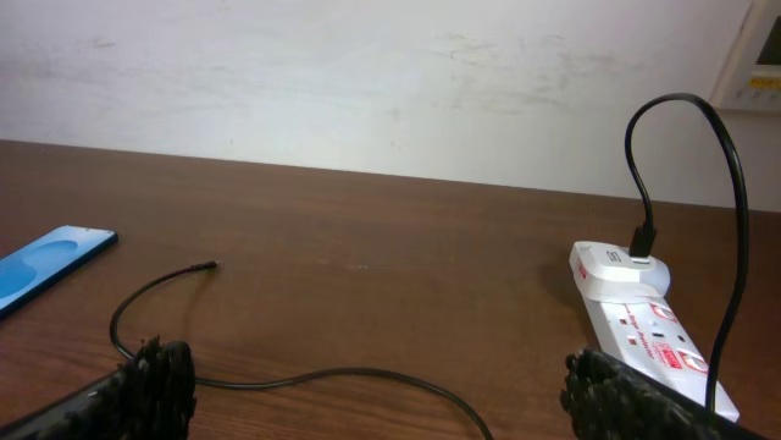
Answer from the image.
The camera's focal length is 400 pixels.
How far in front of the tool tip does the phone at [33, 268] sit along the gripper's pointing direction, ignoring sideways offset?
(A) 6 in (B) 10 in (C) 27 in (D) 16 in
(B)

The phone at [33, 268] - right of the hand or not?
(A) No (B) Yes
(A)

